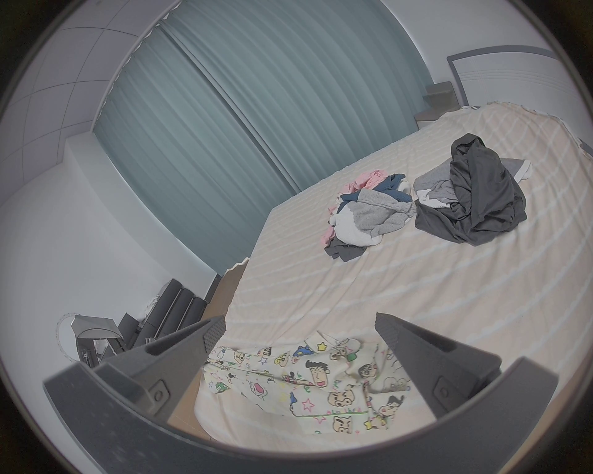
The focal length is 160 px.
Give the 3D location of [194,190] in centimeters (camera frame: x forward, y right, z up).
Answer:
(150.2, -108.6, 49.5)

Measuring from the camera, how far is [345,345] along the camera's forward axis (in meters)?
0.287

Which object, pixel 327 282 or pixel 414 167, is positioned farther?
pixel 414 167

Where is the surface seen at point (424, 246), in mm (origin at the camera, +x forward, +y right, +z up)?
(347, 334, -24)

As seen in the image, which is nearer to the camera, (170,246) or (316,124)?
(316,124)

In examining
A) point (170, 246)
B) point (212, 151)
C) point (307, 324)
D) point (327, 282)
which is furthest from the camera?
point (170, 246)

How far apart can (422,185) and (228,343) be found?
90.2 centimetres

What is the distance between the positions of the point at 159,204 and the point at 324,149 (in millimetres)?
1942

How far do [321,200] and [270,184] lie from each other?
0.732 metres

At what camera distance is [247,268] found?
88.6cm

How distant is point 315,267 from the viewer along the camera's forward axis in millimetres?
552

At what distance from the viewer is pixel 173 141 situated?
3.872 feet

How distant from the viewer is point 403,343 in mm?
63

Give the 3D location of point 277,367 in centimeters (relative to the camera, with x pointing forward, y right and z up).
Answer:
(31.1, -4.4, -30.7)

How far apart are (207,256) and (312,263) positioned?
194.0cm

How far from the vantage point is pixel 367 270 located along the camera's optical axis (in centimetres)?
40.7

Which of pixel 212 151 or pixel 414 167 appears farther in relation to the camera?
pixel 212 151

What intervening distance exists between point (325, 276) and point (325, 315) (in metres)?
0.135

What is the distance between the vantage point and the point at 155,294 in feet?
4.516

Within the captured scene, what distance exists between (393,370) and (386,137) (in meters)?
1.619

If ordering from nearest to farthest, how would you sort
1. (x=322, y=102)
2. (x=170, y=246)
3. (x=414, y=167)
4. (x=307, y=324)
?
(x=307, y=324), (x=414, y=167), (x=322, y=102), (x=170, y=246)

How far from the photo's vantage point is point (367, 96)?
38.70 inches

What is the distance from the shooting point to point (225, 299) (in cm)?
170.0
